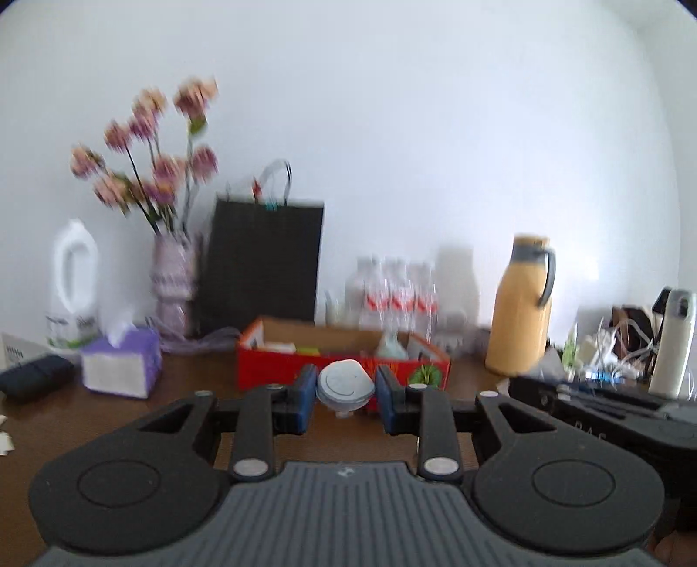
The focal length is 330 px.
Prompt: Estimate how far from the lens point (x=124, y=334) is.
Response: approx. 38.4 centimeters

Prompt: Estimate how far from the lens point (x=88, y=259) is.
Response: approx. 42.1 centimeters

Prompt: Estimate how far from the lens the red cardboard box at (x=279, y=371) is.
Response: approx. 44.9 centimeters

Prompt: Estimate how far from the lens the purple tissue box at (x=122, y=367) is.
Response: approx. 34.5 centimeters

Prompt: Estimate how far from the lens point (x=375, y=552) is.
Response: approx. 3.8 centimeters

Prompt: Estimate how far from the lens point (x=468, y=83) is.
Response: approx. 77.2 centimeters

